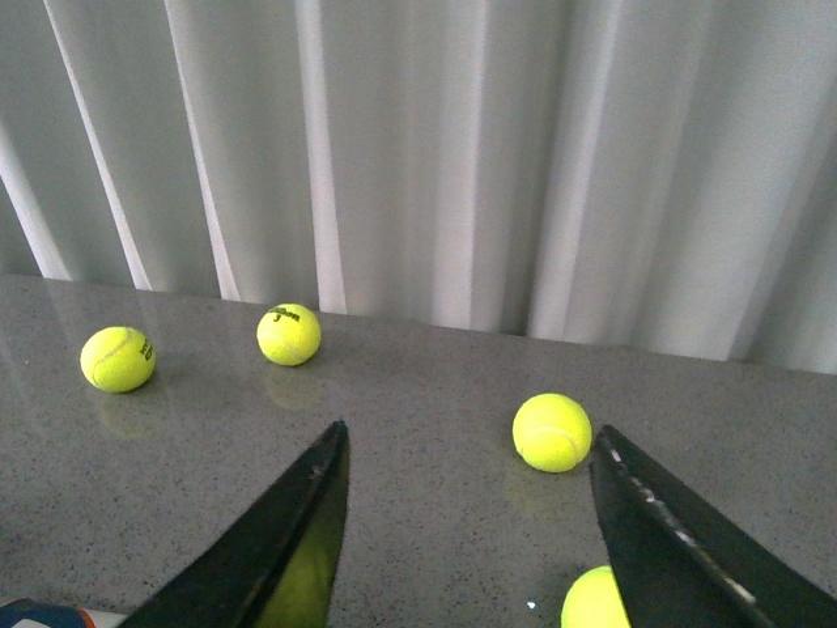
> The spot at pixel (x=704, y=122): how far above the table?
26.5 cm
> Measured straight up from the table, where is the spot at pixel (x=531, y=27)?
34.4 cm
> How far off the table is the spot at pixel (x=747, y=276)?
11.1 cm
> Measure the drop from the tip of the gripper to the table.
28.0 cm
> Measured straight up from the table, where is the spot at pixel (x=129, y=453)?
0.0 cm
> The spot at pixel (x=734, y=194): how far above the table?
19.8 cm
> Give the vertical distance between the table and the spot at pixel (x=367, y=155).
21.3 cm
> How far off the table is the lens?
35.0 cm
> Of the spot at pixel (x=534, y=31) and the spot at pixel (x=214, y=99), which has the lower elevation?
the spot at pixel (x=214, y=99)
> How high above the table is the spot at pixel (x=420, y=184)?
18.1 cm
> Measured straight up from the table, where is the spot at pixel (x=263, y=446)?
0.0 cm
